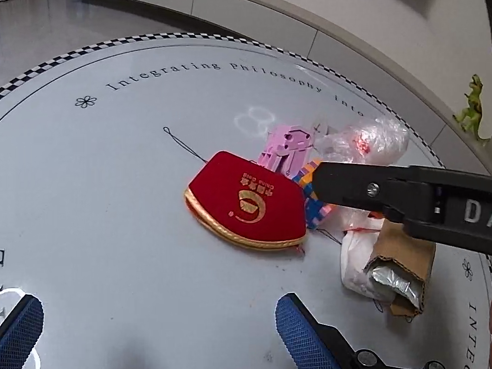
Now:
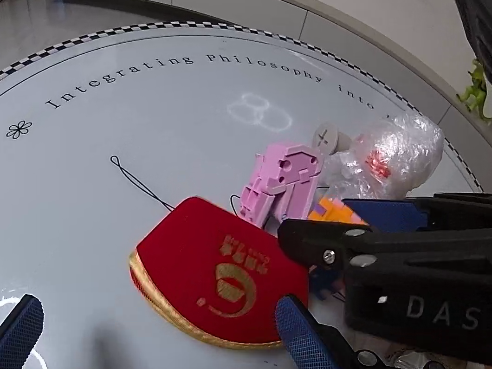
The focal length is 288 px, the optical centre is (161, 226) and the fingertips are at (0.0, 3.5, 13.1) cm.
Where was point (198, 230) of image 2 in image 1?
[226, 171]
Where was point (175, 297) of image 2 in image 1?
[214, 212]
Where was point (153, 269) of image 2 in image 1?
[199, 196]
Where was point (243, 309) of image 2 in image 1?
[258, 217]
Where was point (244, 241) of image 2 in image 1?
[256, 176]
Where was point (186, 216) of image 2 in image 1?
[218, 163]
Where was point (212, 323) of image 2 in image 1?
[239, 226]
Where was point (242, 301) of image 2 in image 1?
[256, 212]
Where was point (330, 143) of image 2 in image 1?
[322, 132]
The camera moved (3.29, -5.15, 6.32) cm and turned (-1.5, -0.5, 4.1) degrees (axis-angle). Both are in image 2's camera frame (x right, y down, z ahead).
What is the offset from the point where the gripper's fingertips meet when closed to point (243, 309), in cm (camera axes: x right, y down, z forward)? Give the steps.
Same point in image 1: (258, 217)
Lens distortion: small
With the camera's turn undone = (258, 217) rotated by (1.5, 0.5, -4.1) degrees = (260, 202)
Shift in y = 202 - 309 = -107 px
Pixels from centre = 202 - 226 = -24 px
Depth = (focal length * move down - pixels from centre * move ahead) / shift = (288 * (-5.15) - (-24) * 6.32) / (-107) = (-1483.2 - (-151.68)) / (-107) = -1331.52 / (-107) = 12.4 cm
Right of the camera ~ 3.8 cm
Down from the camera ~ 3.8 cm
Offset = (right, down, depth) - fingertips = (3.8, 3.8, 12.4) - (0.0, 3.5, 13.1) = (3.8, 0.3, -0.7) cm
Would the fingertips close on that exact spot? maybe
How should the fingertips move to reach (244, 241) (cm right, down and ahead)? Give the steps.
Same point in image 1: (256, 176)
Lens distortion: small
With the camera's turn undone = (256, 176) rotated by (1.5, 0.5, -4.1) degrees = (255, 161)
Shift in y = 161 - 241 = -80 px
Pixels from centre = 161 - 226 = -65 px
Depth = (focal length * move down - pixels from centre * move ahead) / shift = (288 * (-5.15) - (-65) * 6.32) / (-80) = (-1483.2 - (-410.8)) / (-80) = -1072.4 / (-80) = 13.4 cm
Right of the camera = (x - centre x) * depth / focal length = (244 - 161) * 13.4 / 288 = 3.9 cm
Down from the camera = (y - centre y) * depth / focal length = (241 - 226) * 13.4 / 288 = 0.7 cm
Offset = (right, down, depth) - fingertips = (3.9, 0.7, 13.4) - (0.0, 3.5, 13.1) = (3.9, -2.8, 0.3) cm
Would the fingertips close on that exact spot? no
